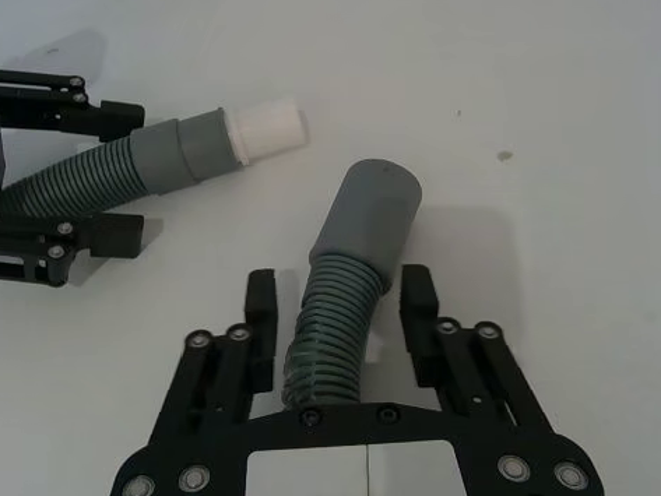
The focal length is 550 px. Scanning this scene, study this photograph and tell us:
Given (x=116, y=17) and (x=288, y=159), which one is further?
(x=116, y=17)

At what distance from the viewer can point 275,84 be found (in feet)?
0.758

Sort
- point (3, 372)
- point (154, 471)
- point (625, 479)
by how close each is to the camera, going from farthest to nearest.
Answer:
1. point (3, 372)
2. point (625, 479)
3. point (154, 471)

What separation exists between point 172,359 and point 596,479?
4.82 inches

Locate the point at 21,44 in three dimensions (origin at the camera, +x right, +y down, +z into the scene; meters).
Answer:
(-0.166, -0.110, 0.286)

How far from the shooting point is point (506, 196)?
18.3 centimetres

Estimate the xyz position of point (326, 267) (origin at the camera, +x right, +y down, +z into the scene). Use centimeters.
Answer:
(-0.1, 0.6, 16.7)

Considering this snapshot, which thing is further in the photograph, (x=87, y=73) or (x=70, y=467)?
(x=87, y=73)

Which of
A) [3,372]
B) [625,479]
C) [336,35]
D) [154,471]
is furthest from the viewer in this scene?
[336,35]

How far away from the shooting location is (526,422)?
126 mm

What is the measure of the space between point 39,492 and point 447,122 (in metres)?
0.181

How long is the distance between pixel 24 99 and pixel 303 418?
0.159 meters

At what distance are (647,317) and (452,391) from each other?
0.199 feet

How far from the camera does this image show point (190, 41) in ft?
0.848

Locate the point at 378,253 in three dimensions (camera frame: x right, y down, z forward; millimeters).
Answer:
(14, 2, 168)

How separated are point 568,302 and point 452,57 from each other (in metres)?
0.112

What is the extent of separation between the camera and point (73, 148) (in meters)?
0.234

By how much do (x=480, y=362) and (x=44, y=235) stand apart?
0.438 feet

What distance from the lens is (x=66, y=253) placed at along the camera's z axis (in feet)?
0.552

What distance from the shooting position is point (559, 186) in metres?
0.181

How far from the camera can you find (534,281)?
0.166 m

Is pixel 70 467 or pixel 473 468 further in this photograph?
pixel 70 467

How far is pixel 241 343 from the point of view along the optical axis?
0.147 metres
